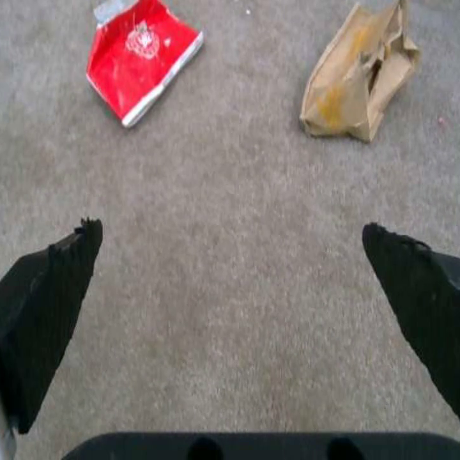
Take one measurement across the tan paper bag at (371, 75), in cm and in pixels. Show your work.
Real size ≈ 10.0 cm
Edge pixels: (326, 48), (397, 90)
Size in pixels = √((397 − 326)² + (90 − 48)²) = 82 px
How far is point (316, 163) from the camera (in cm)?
36.5
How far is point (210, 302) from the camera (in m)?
0.289
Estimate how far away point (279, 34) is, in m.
0.466
